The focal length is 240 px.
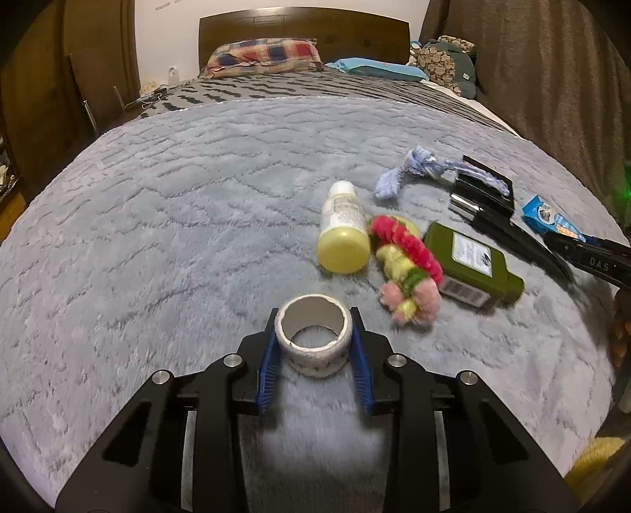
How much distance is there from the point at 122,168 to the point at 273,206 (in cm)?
26.1

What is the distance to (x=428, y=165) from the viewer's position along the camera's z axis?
21.5 cm

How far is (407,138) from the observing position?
32.0cm

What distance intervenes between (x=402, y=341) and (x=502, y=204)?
17.8cm

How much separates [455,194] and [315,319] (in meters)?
0.179

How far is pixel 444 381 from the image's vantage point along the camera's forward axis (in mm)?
66

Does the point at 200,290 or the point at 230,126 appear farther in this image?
the point at 230,126

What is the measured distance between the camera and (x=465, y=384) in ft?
0.192

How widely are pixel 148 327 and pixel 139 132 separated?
45.7cm

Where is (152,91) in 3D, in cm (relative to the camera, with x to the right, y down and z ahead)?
(-119.2, -118.6, 116.3)

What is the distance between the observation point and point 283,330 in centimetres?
10.3

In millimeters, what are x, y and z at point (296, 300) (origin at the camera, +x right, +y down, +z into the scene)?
(-9, 21, 110)

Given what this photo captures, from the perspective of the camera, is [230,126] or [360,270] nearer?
[360,270]

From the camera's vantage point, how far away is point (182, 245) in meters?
0.154

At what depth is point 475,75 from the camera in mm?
952

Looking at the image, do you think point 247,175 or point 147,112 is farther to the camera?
point 147,112

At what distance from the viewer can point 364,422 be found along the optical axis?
89 millimetres

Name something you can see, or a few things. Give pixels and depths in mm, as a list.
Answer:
- yellow-capped white bottle [343,233]: 133 mm
- white tape roll [314,336]: 120 mm
- blanket [158,237]: 159 mm
- olive-green bottle [473,268]: 125 mm
